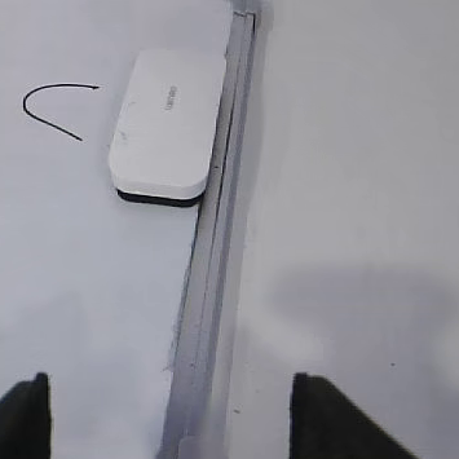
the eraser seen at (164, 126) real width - 61 mm
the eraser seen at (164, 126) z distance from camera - 393 mm
